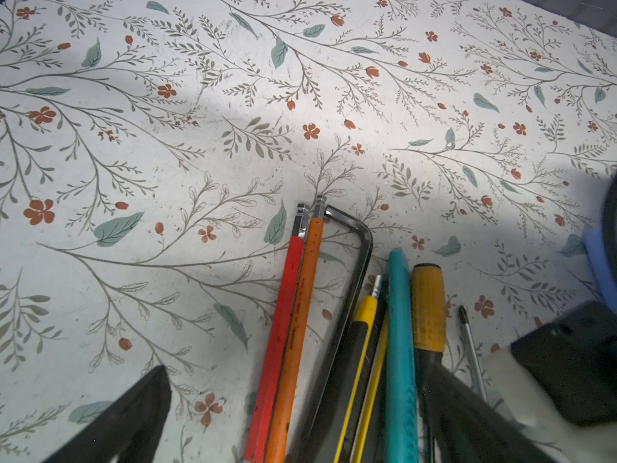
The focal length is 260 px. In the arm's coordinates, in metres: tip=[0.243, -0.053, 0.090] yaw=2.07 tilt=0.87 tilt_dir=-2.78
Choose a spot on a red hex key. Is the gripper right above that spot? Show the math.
Red hex key: at (278, 321)
Where the gripper would land: (276, 367)
Gap right in the picture ≈ 0.000 m
Gap up in the picture ≈ 0.025 m
Picture right, in the arm's axes = (cos(yaw), sin(yaw)) = (cos(2.07), sin(2.07)) = (-0.479, 0.878)
Picture up, in the arm's axes = (-sin(yaw), cos(yaw)) = (-0.878, -0.479)
Move = gap right × picture right + gap up × picture up = 0.000 × (-0.479, 0.878) + 0.025 × (-0.878, -0.479) = (-0.022, -0.012) m
New position = tip + move = (0.243, -0.053) + (-0.022, -0.012) = (0.221, -0.065) m
Length of the move = √((-0.022)² + (-0.012)²) = 0.025 m
Lined up (within 0.02 m)? 0.025 ≥ 0.02, so no
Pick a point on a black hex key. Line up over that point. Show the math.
Black hex key: at (367, 252)
Where the gripper would land: (276, 367)
Gap right in the picture ≈ 0.068 m
Gap up in the picture ≈ 0.073 m
Picture right, in the arm's axes = (cos(yaw), sin(yaw)) = (cos(2.07), sin(2.07)) = (-0.479, 0.878)
Picture up, in the arm's axes = (-sin(yaw), cos(yaw)) = (-0.878, -0.479)
Move = gap right × picture right + gap up × picture up = 0.068 × (-0.479, 0.878) + 0.073 × (-0.878, -0.479) = (-0.097, 0.025) m
New position = tip + move = (0.243, -0.053) + (-0.097, 0.025) = (0.146, -0.028) m
Length of the move = √((-0.097)² + 0.025²) = 0.100 m
Already lined up (within 0.02 m)? 0.100 ≥ 0.02, so no
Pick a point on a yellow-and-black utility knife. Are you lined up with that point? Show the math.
Yellow-and-black utility knife: at (361, 328)
Where the gripper would land: (276, 367)
Gap right in the picture ≈ 0.054 m
Gap up in the picture ≈ 0.020 m
Picture right, in the arm's axes = (cos(yaw), sin(yaw)) = (cos(2.07), sin(2.07)) = (-0.479, 0.878)
Picture up, in the arm's axes = (-sin(yaw), cos(yaw)) = (-0.878, -0.479)
Move = gap right × picture right + gap up × picture up = 0.054 × (-0.479, 0.878) + 0.020 × (-0.878, -0.479) = (-0.043, 0.038) m
New position = tip + move = (0.243, -0.053) + (-0.043, 0.038) = (0.200, -0.015) m
Length of the move = √((-0.043)² + 0.038²) = 0.057 m
Lined up (within 0.02 m)? 0.057 ≥ 0.02, so no
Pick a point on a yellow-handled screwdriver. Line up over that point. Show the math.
Yellow-handled screwdriver: at (426, 309)
Where the gripper would land: (276, 367)
Gap right in the picture ≈ 0.103 m
Gap up in the picture ≈ 0.032 m
Picture right, in the arm's axes = (cos(yaw), sin(yaw)) = (cos(2.07), sin(2.07)) = (-0.479, 0.878)
Picture up, in the arm's axes = (-sin(yaw), cos(yaw)) = (-0.878, -0.479)
Move = gap right × picture right + gap up × picture up = 0.103 × (-0.479, 0.878) + 0.032 × (-0.878, -0.479) = (-0.077, 0.075) m
New position = tip + move = (0.243, -0.053) + (-0.077, 0.075) = (0.166, 0.022) m
Length of the move = √((-0.077)² + 0.075²) = 0.107 m
Already lined up (within 0.02 m)? 0.107 ≥ 0.02, so no
